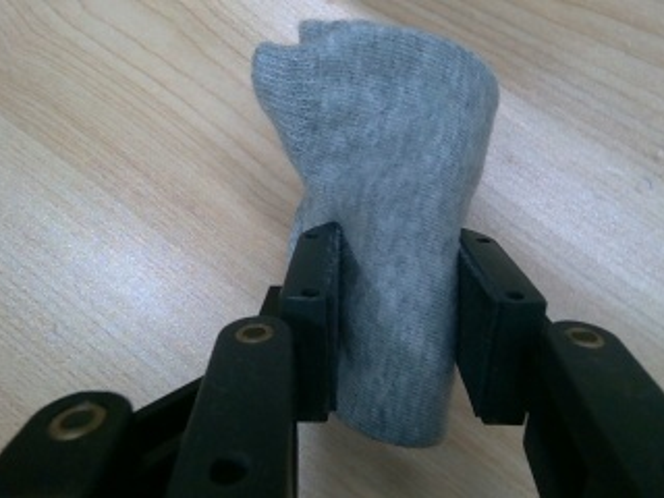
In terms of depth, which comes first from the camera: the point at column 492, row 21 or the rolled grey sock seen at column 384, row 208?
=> It's the rolled grey sock seen at column 384, row 208.
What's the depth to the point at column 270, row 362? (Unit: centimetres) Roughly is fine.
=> It's about 6 cm away.
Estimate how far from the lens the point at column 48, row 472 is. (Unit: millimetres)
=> The point at column 48, row 472 sits about 50 mm away.
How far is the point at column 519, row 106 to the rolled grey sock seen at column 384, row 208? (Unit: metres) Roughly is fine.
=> About 0.07 m, straight-line.
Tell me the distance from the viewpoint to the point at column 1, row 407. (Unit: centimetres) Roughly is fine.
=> Around 13 cm.
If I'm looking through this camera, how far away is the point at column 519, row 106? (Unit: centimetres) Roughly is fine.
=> 13 cm or so.
